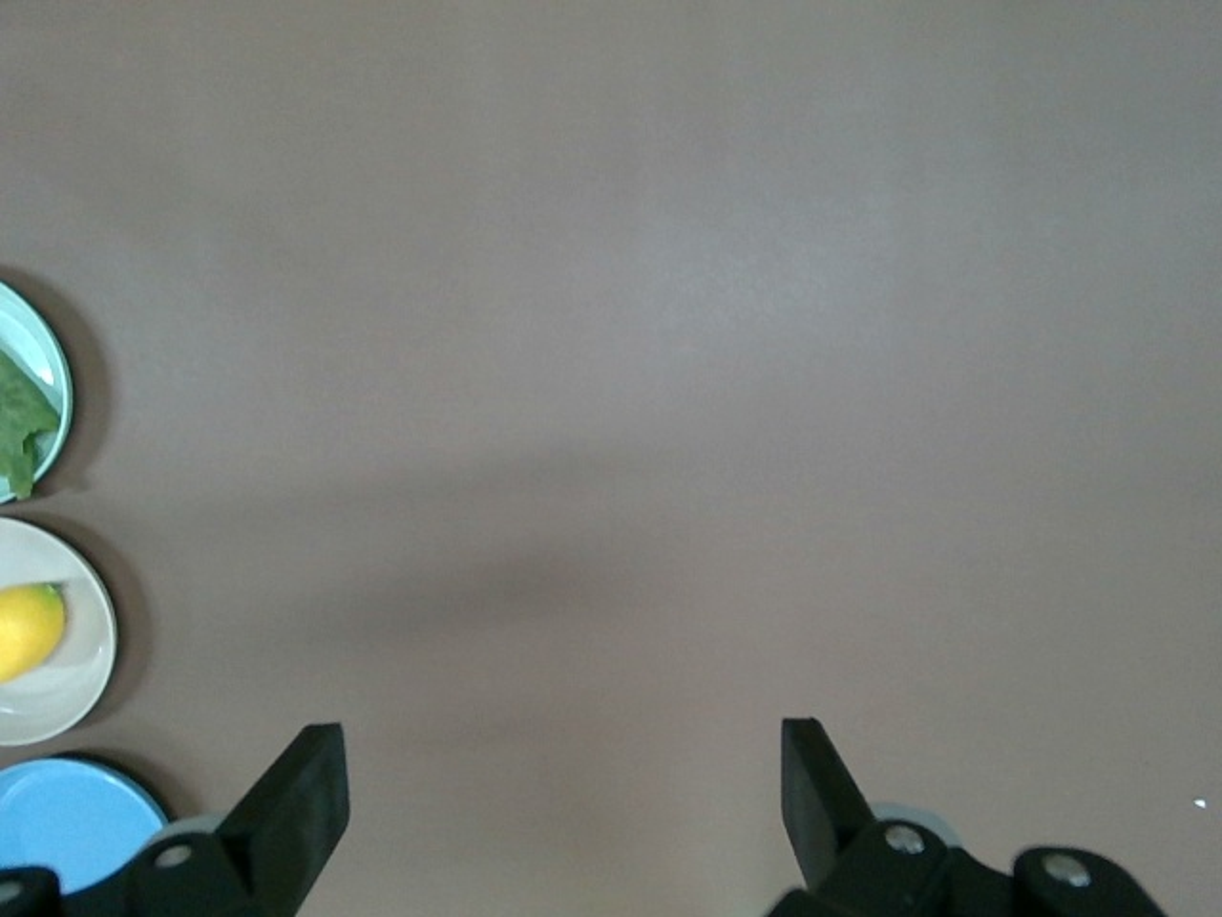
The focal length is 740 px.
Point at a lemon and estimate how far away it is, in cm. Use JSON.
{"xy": [25, 627], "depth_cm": 58.0}
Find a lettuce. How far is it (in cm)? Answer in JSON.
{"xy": [20, 428], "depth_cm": 58.5}
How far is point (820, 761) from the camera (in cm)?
12.8
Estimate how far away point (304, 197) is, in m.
0.582
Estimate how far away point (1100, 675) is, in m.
0.614
